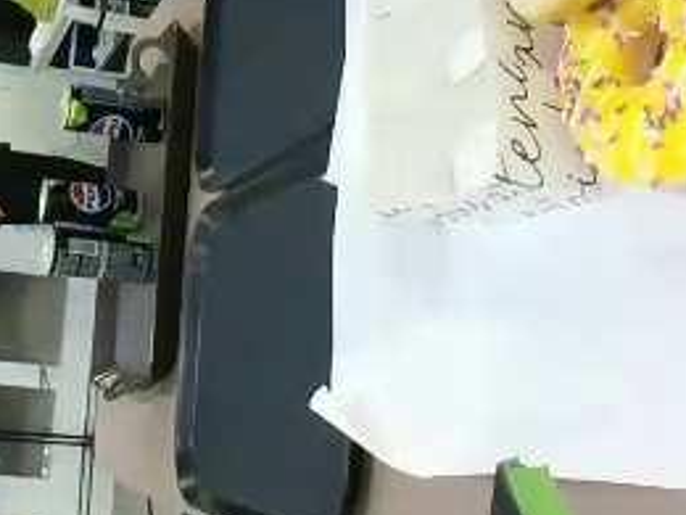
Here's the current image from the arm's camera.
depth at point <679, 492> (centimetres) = 33.6
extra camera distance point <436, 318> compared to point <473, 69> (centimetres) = 8.8
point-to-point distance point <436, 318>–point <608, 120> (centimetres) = 15.3
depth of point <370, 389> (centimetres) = 46.9
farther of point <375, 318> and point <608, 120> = point <375, 318>
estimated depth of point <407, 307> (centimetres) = 46.0
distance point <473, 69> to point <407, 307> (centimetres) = 13.9
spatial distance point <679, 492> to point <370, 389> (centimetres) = 17.5
